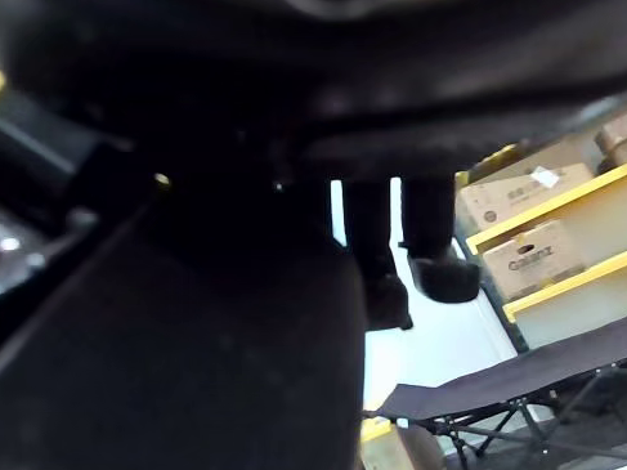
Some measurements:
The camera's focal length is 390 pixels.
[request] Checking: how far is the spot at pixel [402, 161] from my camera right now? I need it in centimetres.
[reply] approx. 6.7 centimetres
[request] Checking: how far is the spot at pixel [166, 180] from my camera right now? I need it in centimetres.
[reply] approx. 6.0 centimetres
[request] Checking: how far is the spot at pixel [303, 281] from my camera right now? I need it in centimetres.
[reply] approx. 6.2 centimetres
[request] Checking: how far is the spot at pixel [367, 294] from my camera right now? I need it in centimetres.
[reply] approx. 11.9 centimetres
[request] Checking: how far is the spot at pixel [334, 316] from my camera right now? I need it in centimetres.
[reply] approx. 6.1 centimetres
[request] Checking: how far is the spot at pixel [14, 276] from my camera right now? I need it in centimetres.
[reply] approx. 4.3 centimetres
